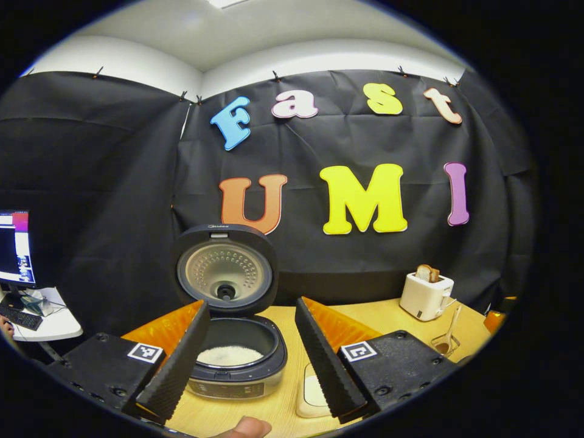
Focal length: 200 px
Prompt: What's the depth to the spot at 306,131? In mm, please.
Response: It's about 741 mm away.

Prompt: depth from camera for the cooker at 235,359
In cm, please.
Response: Its depth is about 28.3 cm.

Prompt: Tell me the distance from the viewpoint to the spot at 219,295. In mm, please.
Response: Its depth is about 355 mm.

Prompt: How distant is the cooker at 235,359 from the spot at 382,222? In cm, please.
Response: Close to 65.9 cm.

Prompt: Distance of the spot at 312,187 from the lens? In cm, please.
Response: I'd estimate 73.1 cm.

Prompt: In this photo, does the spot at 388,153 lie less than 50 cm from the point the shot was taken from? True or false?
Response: False.

